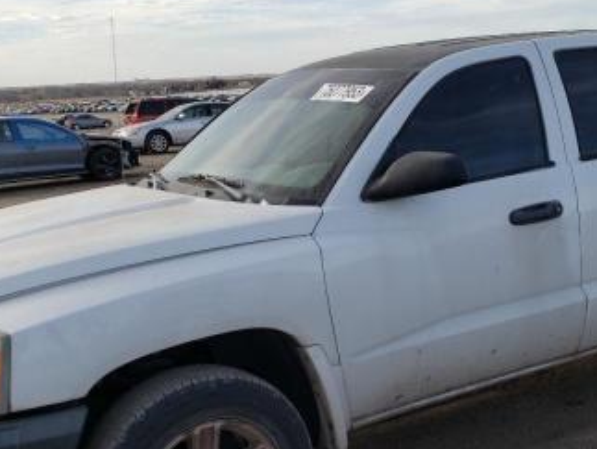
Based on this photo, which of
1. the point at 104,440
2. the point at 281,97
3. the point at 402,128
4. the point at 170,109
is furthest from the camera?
the point at 170,109

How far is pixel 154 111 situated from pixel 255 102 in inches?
1032

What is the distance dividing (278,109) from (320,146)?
577 millimetres

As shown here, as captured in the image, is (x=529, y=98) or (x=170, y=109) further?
(x=170, y=109)

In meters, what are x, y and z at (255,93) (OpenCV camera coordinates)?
(-0.21, -0.66, 4.94)

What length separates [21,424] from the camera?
303 centimetres

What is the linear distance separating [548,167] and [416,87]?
69 cm

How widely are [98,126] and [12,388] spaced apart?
43130mm

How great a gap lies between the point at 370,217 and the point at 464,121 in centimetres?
69

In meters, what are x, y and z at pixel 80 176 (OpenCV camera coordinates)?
(-4.60, -1.01, 21.04)

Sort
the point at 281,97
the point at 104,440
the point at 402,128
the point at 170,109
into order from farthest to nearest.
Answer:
the point at 170,109
the point at 281,97
the point at 402,128
the point at 104,440

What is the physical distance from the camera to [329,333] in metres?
3.57

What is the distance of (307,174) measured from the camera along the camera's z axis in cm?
386

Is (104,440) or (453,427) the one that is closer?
(104,440)

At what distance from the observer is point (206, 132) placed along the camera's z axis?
4892 millimetres

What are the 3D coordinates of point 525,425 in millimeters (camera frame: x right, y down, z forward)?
(1132, 1003, 4718)

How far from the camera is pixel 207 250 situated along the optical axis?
11.3 feet

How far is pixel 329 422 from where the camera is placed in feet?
11.9

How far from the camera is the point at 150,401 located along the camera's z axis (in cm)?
319

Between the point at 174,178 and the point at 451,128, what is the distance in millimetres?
1320

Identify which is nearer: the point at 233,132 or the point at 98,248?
the point at 98,248

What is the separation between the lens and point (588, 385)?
5225mm

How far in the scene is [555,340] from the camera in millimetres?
4164
